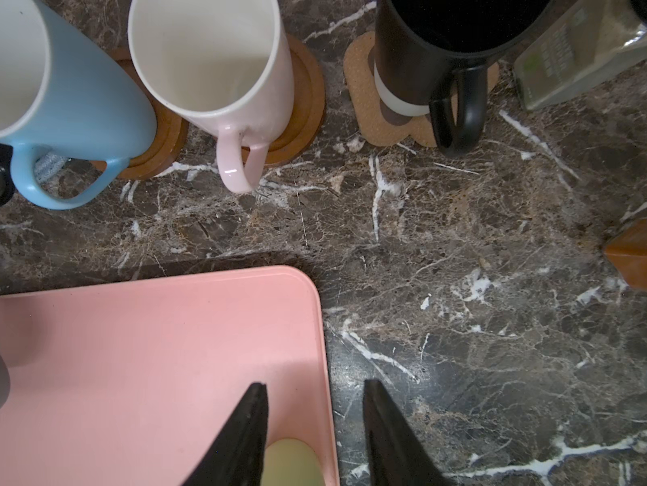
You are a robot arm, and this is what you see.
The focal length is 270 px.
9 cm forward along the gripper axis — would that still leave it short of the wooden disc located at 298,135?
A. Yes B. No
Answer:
A. Yes
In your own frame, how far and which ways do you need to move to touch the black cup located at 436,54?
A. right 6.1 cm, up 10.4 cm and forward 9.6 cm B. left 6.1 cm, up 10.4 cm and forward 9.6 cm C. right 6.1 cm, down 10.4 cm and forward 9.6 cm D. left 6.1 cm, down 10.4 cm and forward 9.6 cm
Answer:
A. right 6.1 cm, up 10.4 cm and forward 9.6 cm
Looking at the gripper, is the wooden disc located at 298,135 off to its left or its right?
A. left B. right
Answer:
A. left
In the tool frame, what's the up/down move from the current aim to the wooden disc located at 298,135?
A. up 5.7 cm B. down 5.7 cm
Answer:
A. up 5.7 cm
